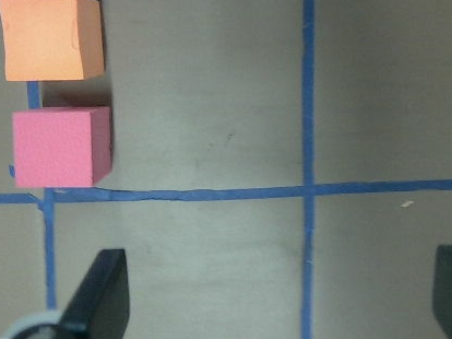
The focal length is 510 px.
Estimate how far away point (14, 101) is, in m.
0.443
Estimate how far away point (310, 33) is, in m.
0.433
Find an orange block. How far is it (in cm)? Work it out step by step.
Position in the image: (54, 43)
Opposite edges: (5, 39), (101, 36)
Apparent span = sqrt((101 - 5)^2 + (39 - 36)^2) = 96 px
Physical span ≈ 7.3 cm
Distance from the camera = focal length * physical span / apparent span = 510 * 7.3 / 96 = 38.8 cm
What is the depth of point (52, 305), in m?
0.478
